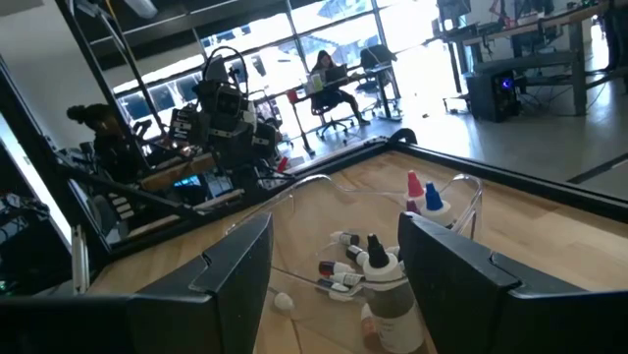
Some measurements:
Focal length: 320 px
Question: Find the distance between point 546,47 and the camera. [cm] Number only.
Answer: 295.8

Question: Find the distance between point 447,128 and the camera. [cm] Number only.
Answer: 361.7

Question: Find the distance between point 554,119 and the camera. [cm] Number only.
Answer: 292.3

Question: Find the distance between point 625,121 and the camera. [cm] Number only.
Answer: 247.2

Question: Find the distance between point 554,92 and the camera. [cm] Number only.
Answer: 315.9

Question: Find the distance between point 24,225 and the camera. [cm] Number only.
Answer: 66.5

